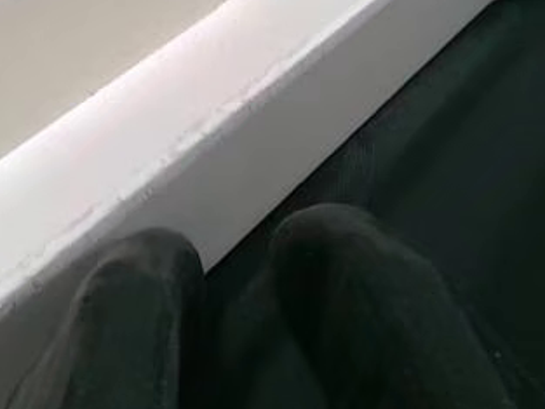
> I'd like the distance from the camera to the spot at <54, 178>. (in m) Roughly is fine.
0.14
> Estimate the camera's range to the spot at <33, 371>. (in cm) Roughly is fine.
7
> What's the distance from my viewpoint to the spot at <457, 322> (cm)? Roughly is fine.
7
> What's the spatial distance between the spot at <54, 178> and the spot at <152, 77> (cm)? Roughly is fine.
4
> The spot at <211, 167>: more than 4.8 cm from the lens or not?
Yes
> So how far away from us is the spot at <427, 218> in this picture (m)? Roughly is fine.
0.14
